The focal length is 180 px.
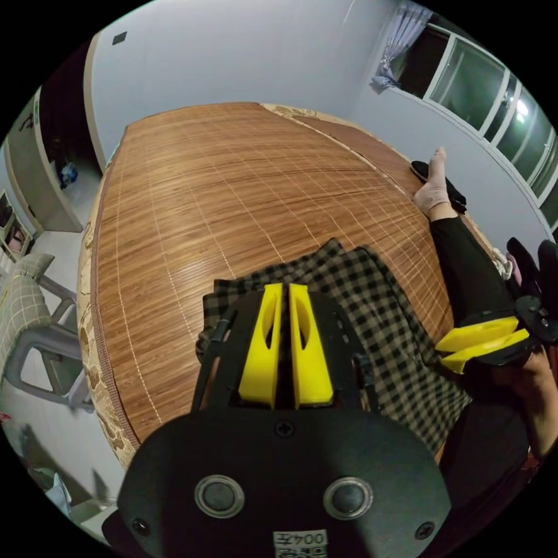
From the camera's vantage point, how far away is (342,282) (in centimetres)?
23.6

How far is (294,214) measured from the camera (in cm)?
31.2

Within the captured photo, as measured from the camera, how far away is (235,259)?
239mm

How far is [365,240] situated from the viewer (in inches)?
12.55

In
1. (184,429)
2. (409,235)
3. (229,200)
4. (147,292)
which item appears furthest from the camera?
(409,235)

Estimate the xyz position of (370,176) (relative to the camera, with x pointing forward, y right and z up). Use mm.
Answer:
(498, 302, 350)

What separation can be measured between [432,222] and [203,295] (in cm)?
65.5

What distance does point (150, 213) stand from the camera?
0.836 feet

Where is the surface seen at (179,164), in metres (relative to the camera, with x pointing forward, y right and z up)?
(0.348, -0.246, 0.286)

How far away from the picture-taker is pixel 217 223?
0.268 metres

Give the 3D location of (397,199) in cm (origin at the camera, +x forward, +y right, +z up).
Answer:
(46.0, 37.2, 25.9)

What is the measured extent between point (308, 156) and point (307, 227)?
0.336 metres

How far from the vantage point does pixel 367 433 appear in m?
0.038

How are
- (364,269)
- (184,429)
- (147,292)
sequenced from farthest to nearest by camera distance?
1. (364,269)
2. (147,292)
3. (184,429)

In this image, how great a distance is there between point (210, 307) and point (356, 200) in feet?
1.321

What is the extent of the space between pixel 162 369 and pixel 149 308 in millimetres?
74

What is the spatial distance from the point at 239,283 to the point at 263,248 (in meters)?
0.071

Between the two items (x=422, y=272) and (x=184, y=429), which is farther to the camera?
(x=422, y=272)

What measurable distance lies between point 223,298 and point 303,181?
1.100 feet

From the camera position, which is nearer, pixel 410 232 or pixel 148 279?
pixel 148 279

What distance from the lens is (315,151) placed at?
509 millimetres

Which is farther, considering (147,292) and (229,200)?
(229,200)

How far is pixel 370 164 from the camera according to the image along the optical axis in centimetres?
57.2
